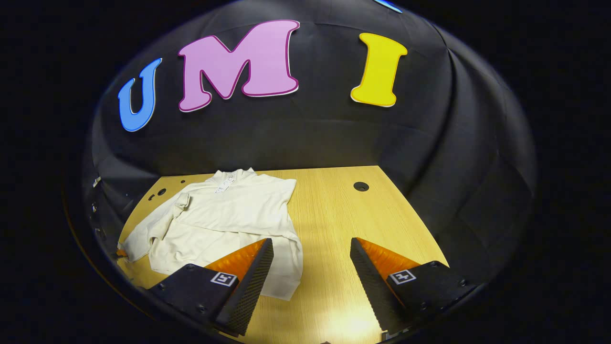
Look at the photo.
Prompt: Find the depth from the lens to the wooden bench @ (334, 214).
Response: 41.7 cm

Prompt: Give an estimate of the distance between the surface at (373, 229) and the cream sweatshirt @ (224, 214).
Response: 42.8 cm

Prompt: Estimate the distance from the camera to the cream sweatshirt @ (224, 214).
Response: 39.3 cm

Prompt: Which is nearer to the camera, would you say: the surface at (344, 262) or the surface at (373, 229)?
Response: The surface at (344, 262)

